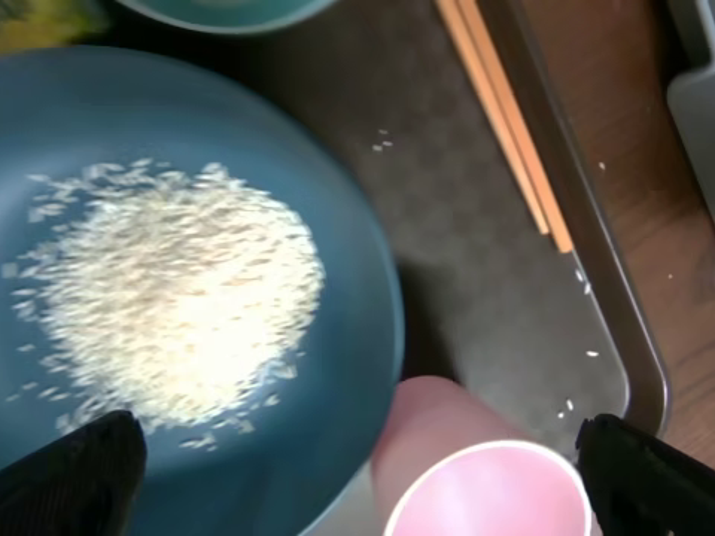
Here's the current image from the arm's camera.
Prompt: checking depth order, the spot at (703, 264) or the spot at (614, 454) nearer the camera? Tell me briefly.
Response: That would be the spot at (614, 454).

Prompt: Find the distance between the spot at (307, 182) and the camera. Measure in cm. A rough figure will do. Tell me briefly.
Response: 19 cm, roughly.

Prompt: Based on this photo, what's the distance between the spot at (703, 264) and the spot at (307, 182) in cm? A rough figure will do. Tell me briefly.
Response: Around 23 cm, point to point.

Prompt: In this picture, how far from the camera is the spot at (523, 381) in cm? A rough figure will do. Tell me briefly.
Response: It's roughly 25 cm from the lens.

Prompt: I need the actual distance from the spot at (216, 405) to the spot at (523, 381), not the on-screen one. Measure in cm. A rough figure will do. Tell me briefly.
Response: My estimate is 16 cm.

